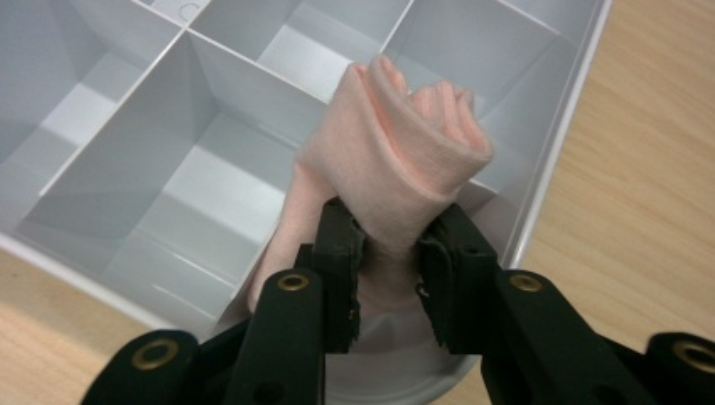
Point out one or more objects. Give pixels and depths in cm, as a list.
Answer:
- rolled pale pink cloth [397,159]: 8.5 cm
- light grey compartment tray [211,178]: 16.8 cm

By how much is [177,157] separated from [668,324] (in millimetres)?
251

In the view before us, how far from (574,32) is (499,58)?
0.125ft

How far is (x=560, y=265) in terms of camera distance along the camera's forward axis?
18.4cm

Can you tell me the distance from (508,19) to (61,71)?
0.194 meters

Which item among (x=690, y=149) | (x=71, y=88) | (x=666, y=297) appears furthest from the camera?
(x=690, y=149)

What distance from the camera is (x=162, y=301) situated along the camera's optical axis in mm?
148

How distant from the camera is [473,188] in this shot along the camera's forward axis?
128mm

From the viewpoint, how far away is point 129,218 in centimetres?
14.9

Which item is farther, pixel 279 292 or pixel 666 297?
pixel 666 297

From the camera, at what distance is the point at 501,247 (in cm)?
10.1

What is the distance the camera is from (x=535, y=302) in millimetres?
61

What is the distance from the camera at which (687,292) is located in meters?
0.190

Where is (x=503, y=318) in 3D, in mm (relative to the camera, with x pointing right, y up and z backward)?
(25, -19, -61)

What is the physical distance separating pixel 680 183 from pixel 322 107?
217 mm

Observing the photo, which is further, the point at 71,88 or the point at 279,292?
the point at 71,88

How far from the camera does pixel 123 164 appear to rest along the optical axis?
0.425 feet

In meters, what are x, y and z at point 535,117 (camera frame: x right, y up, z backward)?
(0.065, 0.031, -0.133)
